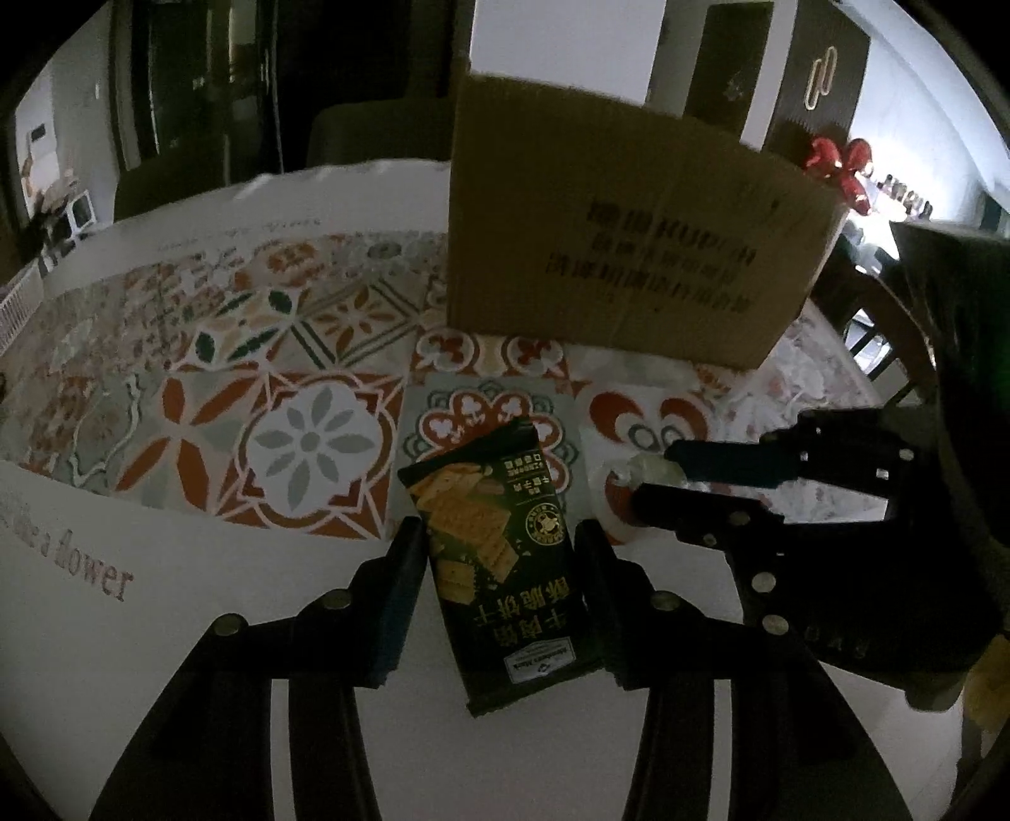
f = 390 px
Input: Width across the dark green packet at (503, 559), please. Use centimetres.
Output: About 4.3 cm.
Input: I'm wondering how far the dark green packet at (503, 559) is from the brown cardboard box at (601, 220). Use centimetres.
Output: 15.9 cm
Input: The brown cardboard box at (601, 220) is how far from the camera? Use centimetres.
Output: Somewhere near 16.7 cm.
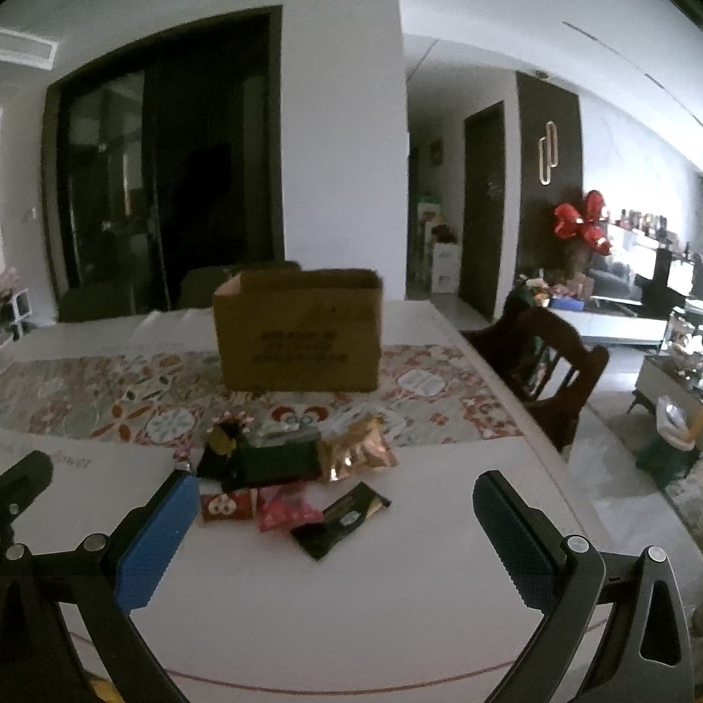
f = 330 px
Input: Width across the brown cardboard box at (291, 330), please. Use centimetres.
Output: About 22.5 cm.
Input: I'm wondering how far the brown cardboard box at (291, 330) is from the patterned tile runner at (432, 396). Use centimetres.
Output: 22.1 cm
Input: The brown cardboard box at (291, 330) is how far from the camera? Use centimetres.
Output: Somewhere near 43.7 cm.
